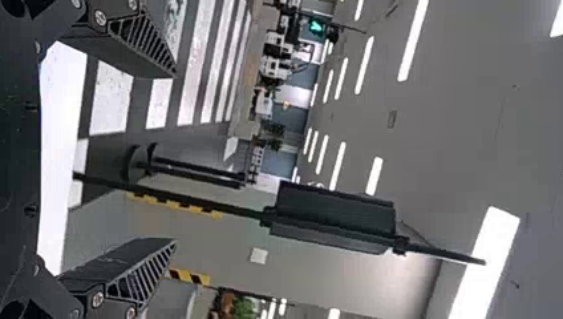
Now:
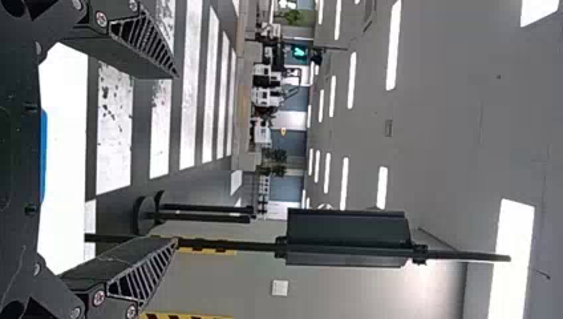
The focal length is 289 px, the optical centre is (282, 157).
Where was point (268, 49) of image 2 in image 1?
[285, 18]
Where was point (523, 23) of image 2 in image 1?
[553, 33]
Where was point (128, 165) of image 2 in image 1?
[125, 111]
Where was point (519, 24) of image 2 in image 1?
[549, 34]
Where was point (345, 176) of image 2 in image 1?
[340, 160]
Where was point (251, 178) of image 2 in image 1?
[246, 147]
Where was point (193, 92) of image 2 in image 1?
[201, 48]
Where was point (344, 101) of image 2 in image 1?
[352, 85]
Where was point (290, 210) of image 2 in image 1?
[282, 182]
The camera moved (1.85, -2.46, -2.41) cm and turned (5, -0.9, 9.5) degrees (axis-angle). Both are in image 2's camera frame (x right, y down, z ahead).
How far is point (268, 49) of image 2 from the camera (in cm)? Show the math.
In image 1: (285, 18)
Lens distortion: small
With the camera's turn undone = (285, 18) rotated by (-5, 0.9, -9.5) degrees = (269, 49)
Shift in x = 269 - 268 = 1 px, too small to triangulate
Depth by eye ≈ 875.8 cm
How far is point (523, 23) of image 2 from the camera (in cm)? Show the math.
In image 1: (553, 33)
Lens distortion: small
With the camera's turn undone = (553, 33) rotated by (-5, 0.9, -9.5) degrees = (529, 19)
Shift in x = 529 - 523 = 6 px, too small to triangulate
Depth by eye ≈ 193.2 cm
